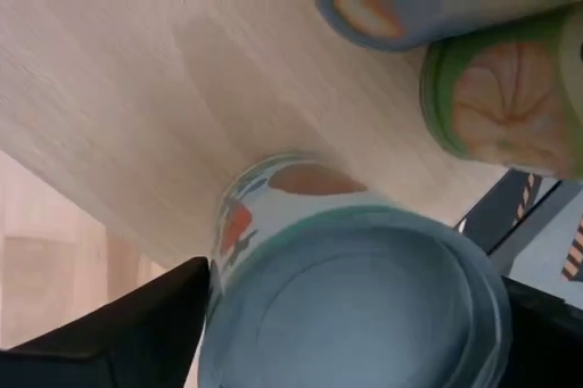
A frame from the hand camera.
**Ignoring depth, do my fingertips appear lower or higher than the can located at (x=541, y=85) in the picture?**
lower

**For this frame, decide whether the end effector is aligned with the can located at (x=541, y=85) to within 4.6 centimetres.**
no

